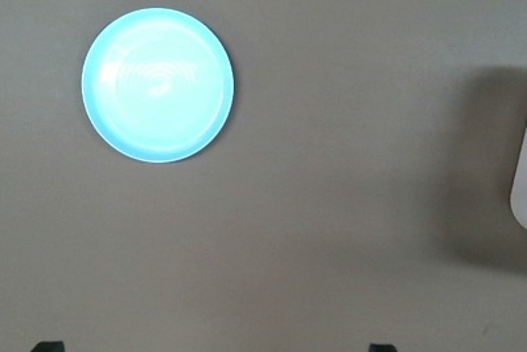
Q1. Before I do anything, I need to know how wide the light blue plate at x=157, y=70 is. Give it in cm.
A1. 18.4

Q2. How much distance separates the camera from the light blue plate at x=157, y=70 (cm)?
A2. 62.6

